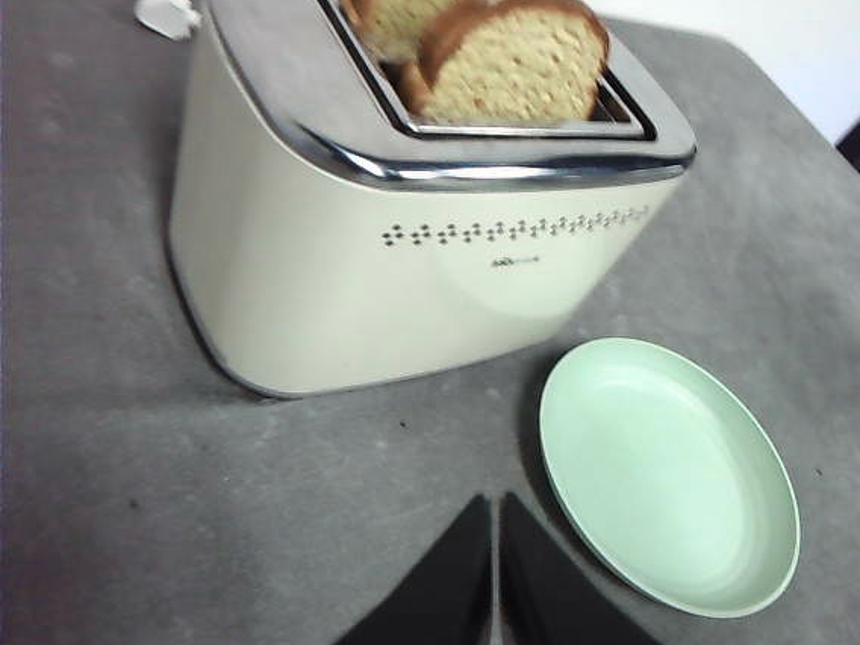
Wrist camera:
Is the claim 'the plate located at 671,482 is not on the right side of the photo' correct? no
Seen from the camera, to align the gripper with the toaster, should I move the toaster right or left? right
